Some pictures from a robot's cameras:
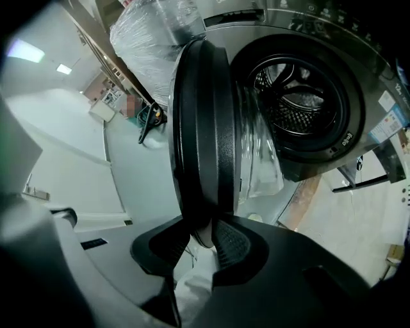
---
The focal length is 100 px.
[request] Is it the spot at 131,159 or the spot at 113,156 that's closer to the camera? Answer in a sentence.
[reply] Between the spot at 113,156 and the spot at 131,159, the nearer to the camera turns out to be the spot at 131,159.
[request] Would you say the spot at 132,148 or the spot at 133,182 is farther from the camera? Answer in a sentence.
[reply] For the spot at 132,148 versus the spot at 133,182, the deeper object is the spot at 132,148.
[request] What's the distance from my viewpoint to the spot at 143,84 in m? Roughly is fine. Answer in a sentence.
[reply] In this image, the depth of the spot at 143,84 is roughly 0.65m.
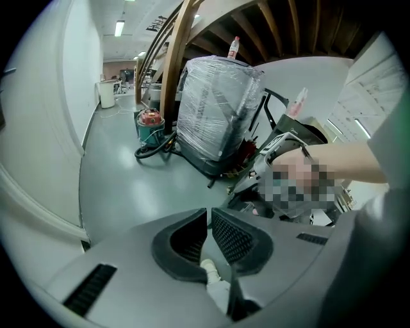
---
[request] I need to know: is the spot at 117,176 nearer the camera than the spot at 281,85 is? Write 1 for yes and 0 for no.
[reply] 1
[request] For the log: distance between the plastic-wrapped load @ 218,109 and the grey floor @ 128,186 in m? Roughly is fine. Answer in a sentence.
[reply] Between the plastic-wrapped load @ 218,109 and the grey floor @ 128,186, the distance is 1.03m.
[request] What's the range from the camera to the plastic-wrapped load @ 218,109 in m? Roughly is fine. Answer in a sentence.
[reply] Along the camera's viewing axis, the plastic-wrapped load @ 218,109 is 0.68m out.
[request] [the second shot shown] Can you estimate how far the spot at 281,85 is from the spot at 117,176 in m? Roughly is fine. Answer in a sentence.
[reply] The spot at 117,176 and the spot at 281,85 sit about 2.63m from each other.
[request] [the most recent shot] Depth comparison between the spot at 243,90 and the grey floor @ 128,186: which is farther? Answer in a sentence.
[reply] Of the spot at 243,90 and the grey floor @ 128,186, the one farther from the camera is the grey floor @ 128,186.
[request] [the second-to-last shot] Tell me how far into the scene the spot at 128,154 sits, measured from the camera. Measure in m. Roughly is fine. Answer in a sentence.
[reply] Looking through the camera, the spot at 128,154 is about 1.18m away.
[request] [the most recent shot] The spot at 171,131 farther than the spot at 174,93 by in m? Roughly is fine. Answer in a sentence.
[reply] The additional distance from the camera to the spot at 171,131, beyond the spot at 174,93, is 0.36m.
